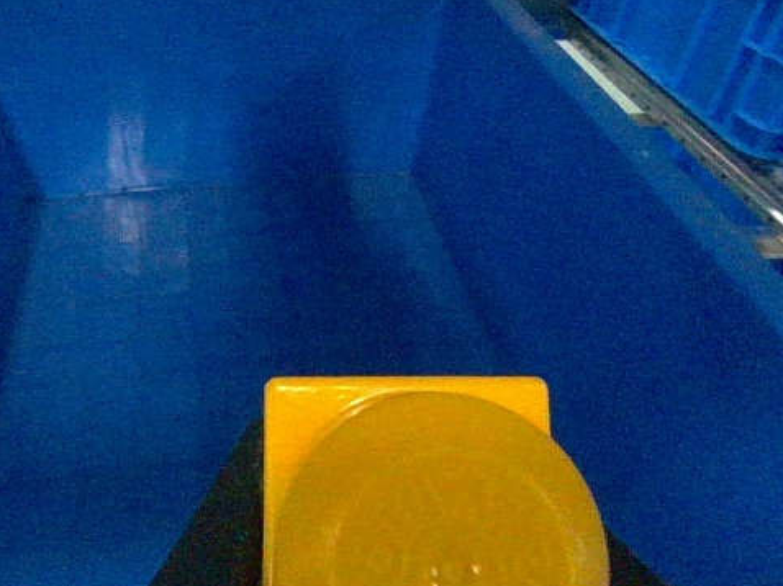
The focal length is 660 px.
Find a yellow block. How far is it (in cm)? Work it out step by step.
Location: (429, 531)
Opposite edges: (264, 526), (603, 526)
Span in pixels = 603 - 264 = 339 px
Real span: about 3.3 cm
Depth = focal length * real span / span in pixels = 660 * 3.3 / 339 = 6.4 cm
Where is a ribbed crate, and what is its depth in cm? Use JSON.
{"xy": [708, 7], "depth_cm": 63.3}
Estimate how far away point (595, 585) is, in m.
0.061
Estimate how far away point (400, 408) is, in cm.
6.9
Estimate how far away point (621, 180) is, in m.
0.275
